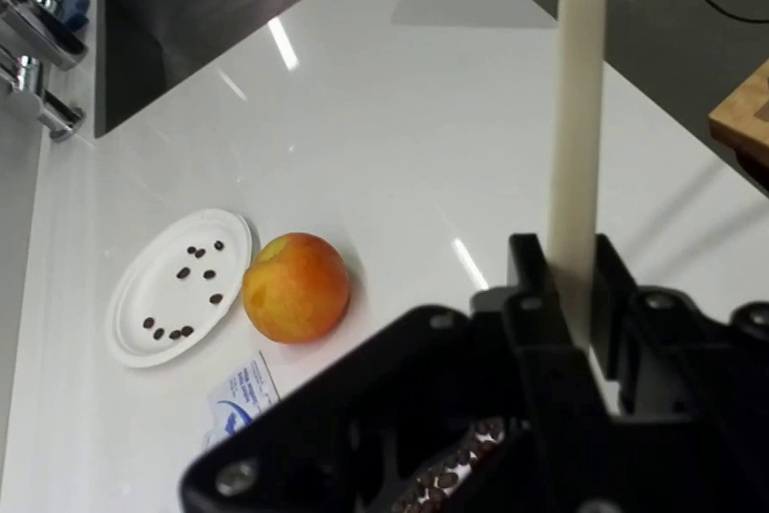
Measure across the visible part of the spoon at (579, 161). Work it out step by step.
Physical span ~ 1.1 cm
Edges: (551, 160), (599, 162)
Apparent span = sqrt((599 - 551)**2 + (162 - 160)**2) = 48 px
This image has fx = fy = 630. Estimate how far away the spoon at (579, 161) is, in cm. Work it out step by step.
Depth = focal length * physical span / apparent span = 630 * 1.1 / 48 = 14.4 cm
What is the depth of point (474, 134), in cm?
51.8
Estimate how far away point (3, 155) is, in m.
0.828
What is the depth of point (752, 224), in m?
0.375
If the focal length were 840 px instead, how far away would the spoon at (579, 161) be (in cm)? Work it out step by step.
Depth = focal length * physical span / apparent span = 840 * 1.1 / 48 = 19.3 cm
